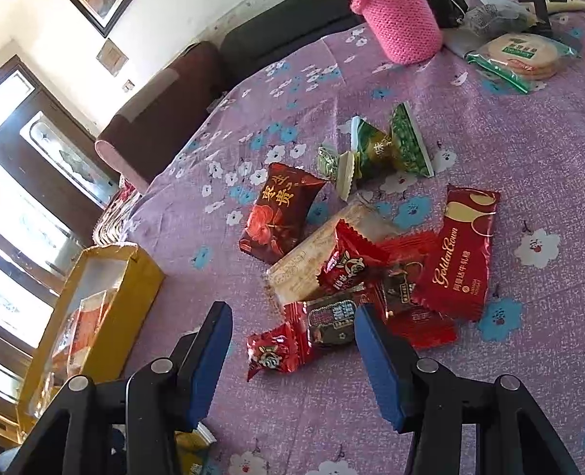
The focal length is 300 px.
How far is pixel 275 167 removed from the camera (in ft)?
0.746

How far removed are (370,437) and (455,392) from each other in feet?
0.240

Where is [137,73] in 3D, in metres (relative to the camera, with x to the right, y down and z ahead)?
(-1.307, -1.372, 1.968)

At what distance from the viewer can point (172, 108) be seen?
4.530 ft

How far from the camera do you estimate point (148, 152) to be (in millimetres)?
1302

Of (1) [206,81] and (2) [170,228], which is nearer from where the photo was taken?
(2) [170,228]

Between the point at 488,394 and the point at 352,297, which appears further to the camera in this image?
the point at 352,297

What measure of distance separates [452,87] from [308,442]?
28.9 cm

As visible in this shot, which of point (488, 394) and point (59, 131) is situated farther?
point (59, 131)

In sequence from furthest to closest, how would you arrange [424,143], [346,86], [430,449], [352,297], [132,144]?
1. [132,144]
2. [346,86]
3. [424,143]
4. [352,297]
5. [430,449]

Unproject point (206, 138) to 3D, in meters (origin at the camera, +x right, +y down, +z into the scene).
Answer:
(-0.160, -0.183, 0.515)

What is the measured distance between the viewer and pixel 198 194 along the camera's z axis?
1.193 feet

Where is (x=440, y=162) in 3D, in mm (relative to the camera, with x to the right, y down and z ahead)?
(101, -51, 179)

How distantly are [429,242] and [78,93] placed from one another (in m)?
3.520

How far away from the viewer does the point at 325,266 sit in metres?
0.161

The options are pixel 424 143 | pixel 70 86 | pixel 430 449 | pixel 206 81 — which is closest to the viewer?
pixel 430 449

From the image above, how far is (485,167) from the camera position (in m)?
0.155

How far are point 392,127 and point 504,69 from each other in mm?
138

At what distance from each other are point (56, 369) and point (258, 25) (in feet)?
5.394

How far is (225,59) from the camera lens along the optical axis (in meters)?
1.455

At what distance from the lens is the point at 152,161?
132.2 cm

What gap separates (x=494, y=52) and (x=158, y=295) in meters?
0.417

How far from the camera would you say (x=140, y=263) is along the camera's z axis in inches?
10.92
